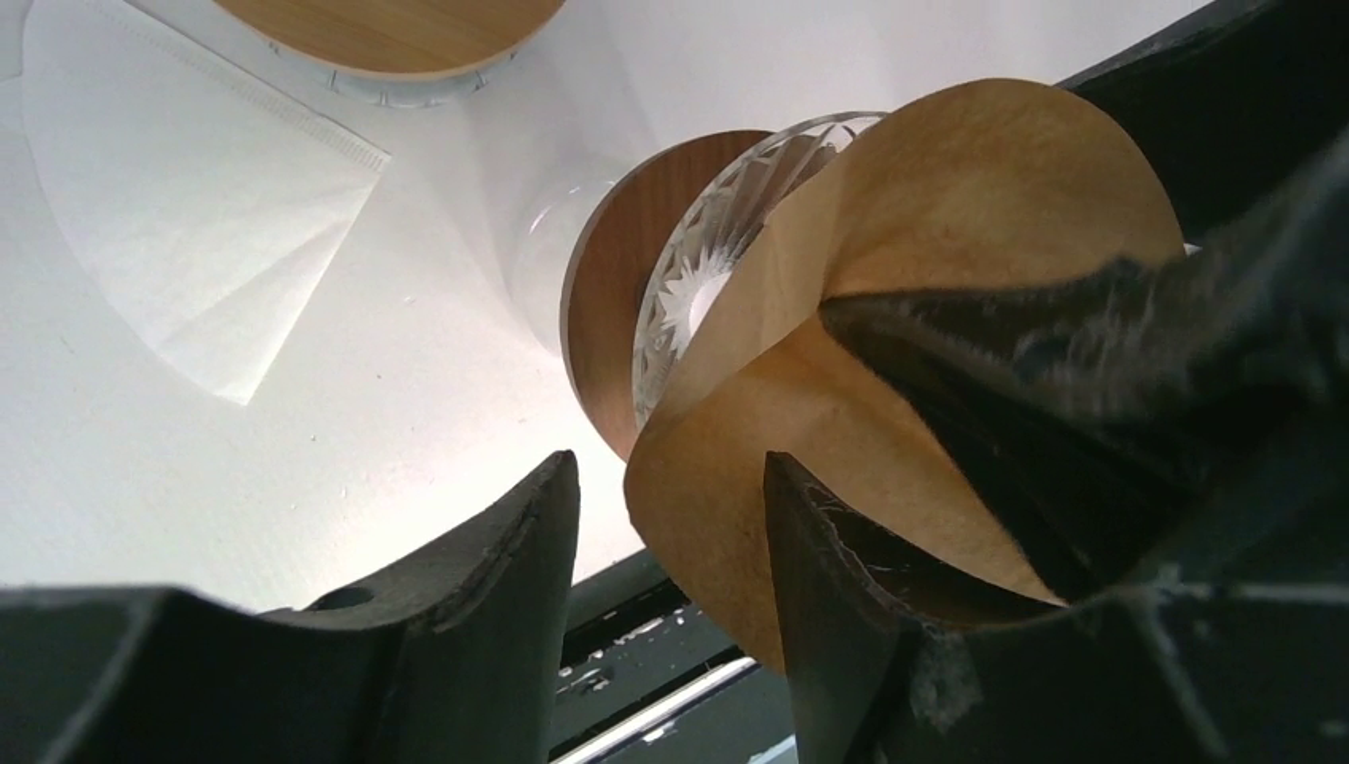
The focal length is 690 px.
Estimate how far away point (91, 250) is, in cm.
24.8
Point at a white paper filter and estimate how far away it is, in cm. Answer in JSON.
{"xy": [209, 183], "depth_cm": 25.5}
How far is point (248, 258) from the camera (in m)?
0.265
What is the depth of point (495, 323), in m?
0.304
